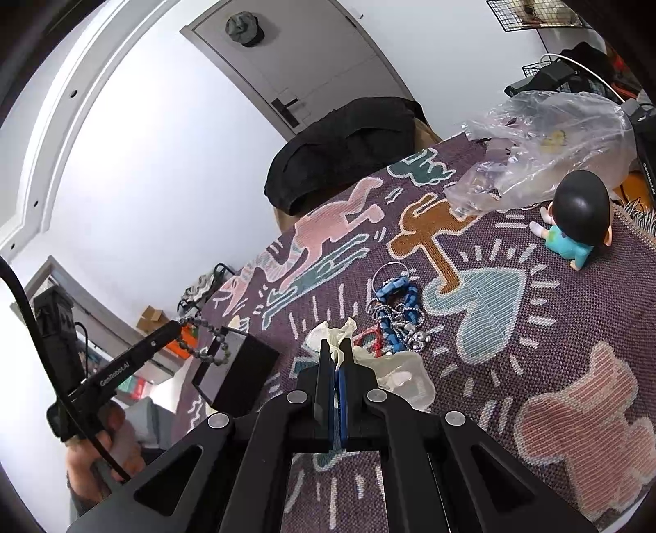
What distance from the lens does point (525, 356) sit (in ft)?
0.50

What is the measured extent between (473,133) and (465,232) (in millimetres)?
162

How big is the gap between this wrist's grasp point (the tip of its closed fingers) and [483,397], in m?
0.13

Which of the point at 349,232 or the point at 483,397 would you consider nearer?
the point at 483,397

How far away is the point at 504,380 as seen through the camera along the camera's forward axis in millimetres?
154

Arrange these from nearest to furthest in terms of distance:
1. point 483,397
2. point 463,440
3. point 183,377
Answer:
point 463,440
point 483,397
point 183,377

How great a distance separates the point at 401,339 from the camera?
235 mm

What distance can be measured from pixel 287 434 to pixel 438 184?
409 millimetres

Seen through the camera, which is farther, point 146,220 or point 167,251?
point 167,251

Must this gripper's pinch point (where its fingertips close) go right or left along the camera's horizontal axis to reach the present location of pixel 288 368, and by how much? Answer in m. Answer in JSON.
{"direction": "left", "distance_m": 0.058}

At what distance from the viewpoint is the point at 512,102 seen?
8.55 inches

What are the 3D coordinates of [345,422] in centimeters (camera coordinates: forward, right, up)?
(6.9, 0.4, -4.3)

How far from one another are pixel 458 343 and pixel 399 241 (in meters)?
0.18

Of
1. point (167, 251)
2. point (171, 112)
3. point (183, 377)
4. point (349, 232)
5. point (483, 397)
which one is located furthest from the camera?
point (183, 377)

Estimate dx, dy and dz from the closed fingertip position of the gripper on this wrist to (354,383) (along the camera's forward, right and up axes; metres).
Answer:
(-0.043, 0.007, 0.000)

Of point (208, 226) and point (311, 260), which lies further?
point (208, 226)

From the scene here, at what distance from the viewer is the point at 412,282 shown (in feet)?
0.92

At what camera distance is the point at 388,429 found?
61mm

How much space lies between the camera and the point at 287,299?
16.84 inches

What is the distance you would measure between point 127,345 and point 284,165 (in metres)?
2.82

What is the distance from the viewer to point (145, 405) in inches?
44.29

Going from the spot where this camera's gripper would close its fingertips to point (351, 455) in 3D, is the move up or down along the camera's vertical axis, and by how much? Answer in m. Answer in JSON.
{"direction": "down", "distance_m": 0.120}

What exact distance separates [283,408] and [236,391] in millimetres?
267

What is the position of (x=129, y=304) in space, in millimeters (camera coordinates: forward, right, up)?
(2076, -2192, -239)

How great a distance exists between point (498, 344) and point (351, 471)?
169mm

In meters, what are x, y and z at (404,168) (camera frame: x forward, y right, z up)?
(0.427, 0.135, 0.214)

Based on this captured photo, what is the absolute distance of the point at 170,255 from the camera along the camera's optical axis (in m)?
1.82
